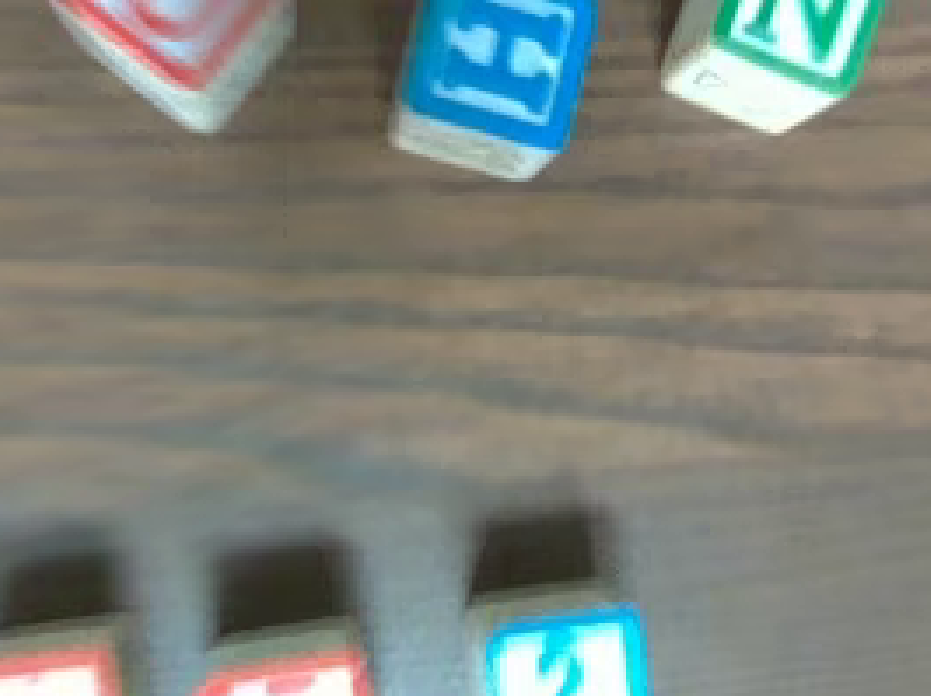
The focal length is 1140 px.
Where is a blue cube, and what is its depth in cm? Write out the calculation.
Location: (509, 26)
Edge pixels: (409, 46), (579, 89)
Size in the image = √((579 − 409)² + (89 − 46)²) = 175 px
Physical size ≈ 3.2 cm
Distance from the camera = focal length × physical size ÷ size in the image = 1140 × 3.2 ÷ 175 = 20.8 cm
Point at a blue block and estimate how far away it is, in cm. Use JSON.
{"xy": [565, 659], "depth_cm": 21.3}
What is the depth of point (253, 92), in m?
0.233
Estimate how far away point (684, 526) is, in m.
0.244
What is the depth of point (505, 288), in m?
0.239
